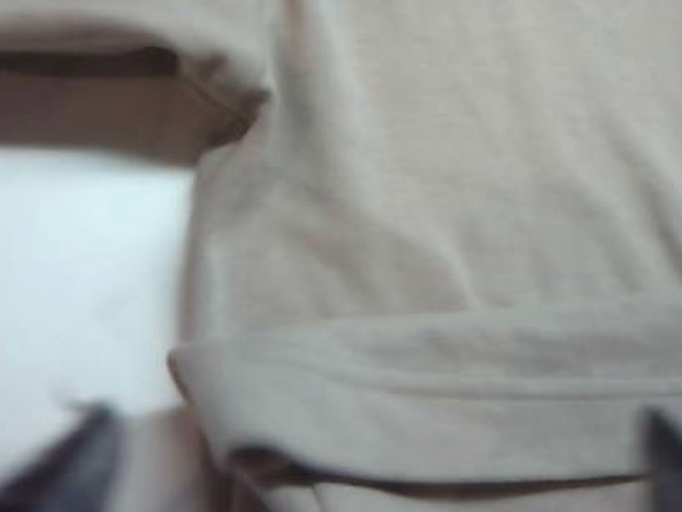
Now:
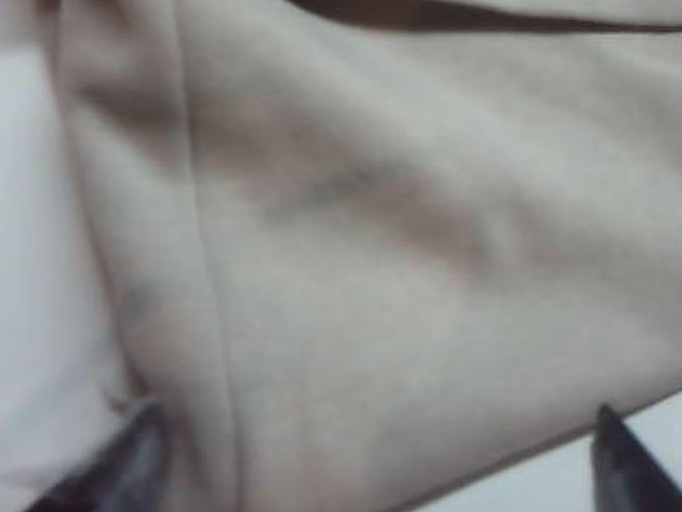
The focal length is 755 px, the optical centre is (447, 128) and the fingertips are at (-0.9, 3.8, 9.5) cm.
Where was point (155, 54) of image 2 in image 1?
out of view
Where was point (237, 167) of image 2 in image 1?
out of view
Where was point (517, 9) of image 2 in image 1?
[570, 476]
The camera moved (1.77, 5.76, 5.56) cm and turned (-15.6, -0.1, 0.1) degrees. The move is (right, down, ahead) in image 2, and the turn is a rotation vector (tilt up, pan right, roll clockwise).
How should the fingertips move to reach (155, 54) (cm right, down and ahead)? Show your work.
Match in image 1: out of view, so can't triangulate
Depth by eye ≈ 12.1 cm
Right of the camera = (x − centre x) × depth / focal length = (155 − 447) × 12.1 / 755 = -4.7 cm
Down from the camera = (y − centre y) × depth / focal length = (54 − 128) × 12.1 / 755 = -1.2 cm
From the fingertips = (right, down, depth) − fingertips = (-4.7, -1.2, 12.1) − (-0.9, 3.8, 9.5) = (-3.8, -5.0, 2.6) cm
Would closing now pinch that exact spot? no
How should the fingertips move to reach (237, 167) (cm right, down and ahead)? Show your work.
Match in image 1: out of view, so can't triangulate
Depth by eye ≈ 13.0 cm
Right of the camera = (x − centre x) × depth / focal length = (237 − 447) × 13.0 / 755 = -3.6 cm
Down from the camera = (y − centre y) × depth / focal length = (167 − 128) × 13.0 / 755 = 0.7 cm
From the fingertips = (right, down, depth) − fingertips = (-3.6, 0.7, 13.0) − (-0.9, 3.8, 9.5) = (-2.7, -3.1, 3.5) cm
Would closing now pinch that exact spot? no
